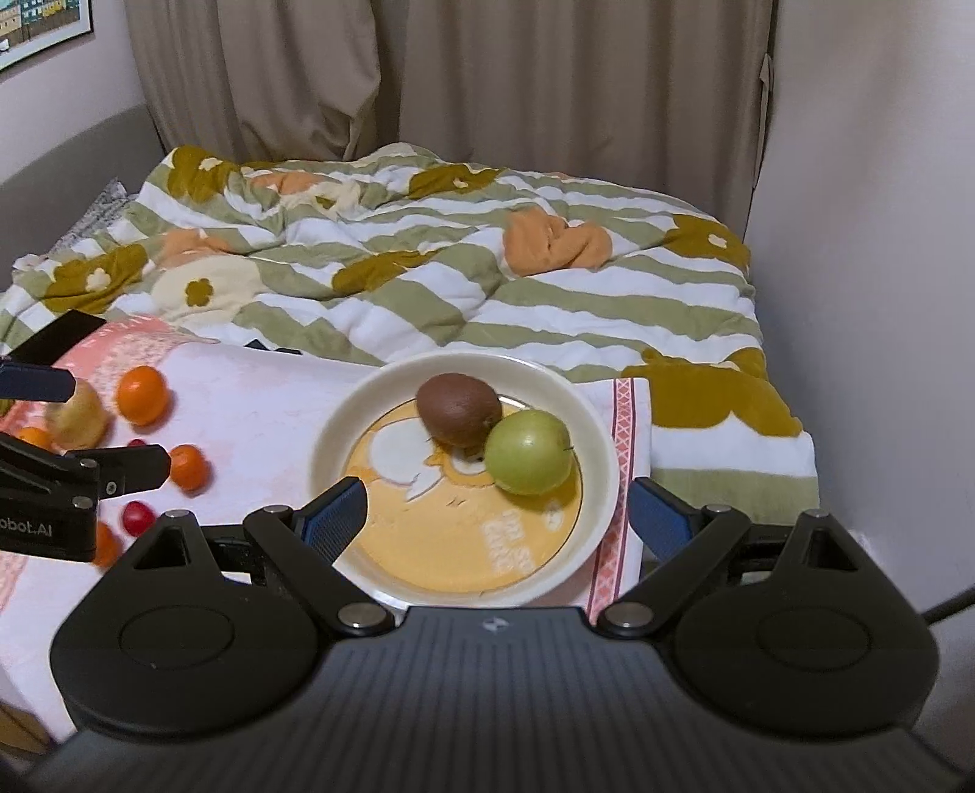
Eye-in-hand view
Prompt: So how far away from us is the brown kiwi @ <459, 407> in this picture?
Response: ~11.6 in

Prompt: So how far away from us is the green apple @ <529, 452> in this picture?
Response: ~10.4 in

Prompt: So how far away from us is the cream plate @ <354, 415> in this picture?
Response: ~12.4 in

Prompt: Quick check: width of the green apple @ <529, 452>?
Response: ~2.1 in

